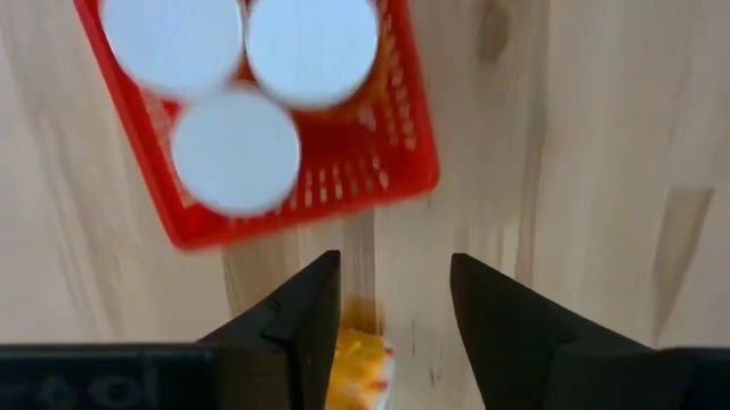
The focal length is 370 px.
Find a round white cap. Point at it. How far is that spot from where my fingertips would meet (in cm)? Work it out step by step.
Where the fingertips would meet: at (401, 272), depth ~ 11.0 cm
Round white cap: at (173, 38), depth ~ 12.0 cm
Ahead = object depth - fingertip depth = 12.0 - 11.0 = 1.0 cm
Right of the fingertips ~ -7.3 cm
Down from the fingertips ~ -7.5 cm
Total distance = sqrt(ahead**2 + right**2 + down**2) = sqrt(1.0**2 + (-7.3)**2 + (-7.5)**2) = 10.5 cm
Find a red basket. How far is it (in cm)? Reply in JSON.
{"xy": [368, 157], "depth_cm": 18.7}
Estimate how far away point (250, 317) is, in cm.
6.6
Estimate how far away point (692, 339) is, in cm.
25.5
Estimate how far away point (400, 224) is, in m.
0.22
